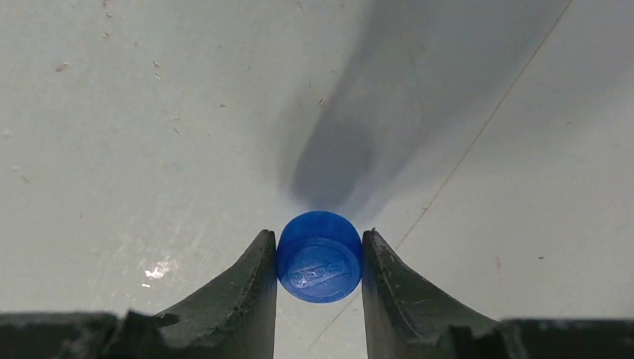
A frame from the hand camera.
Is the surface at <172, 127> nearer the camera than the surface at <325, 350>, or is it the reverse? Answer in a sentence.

Checking the surface at <172, 127> against the surface at <325, 350>, the one with less depth is the surface at <172, 127>.

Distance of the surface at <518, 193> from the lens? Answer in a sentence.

The camera sees the surface at <518, 193> at a depth of 6.3in.

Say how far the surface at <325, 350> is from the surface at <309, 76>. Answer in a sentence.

Between the surface at <325, 350> and the surface at <309, 76>, the distance is 4.8in.

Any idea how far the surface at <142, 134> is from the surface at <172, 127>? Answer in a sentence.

The real-world distance between the surface at <142, 134> and the surface at <172, 127> is approximately 0.5in.

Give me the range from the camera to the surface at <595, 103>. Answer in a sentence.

The camera depth at the surface at <595, 103> is 5.7in.

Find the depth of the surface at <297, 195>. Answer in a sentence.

The camera depth at the surface at <297, 195> is 6.3in.

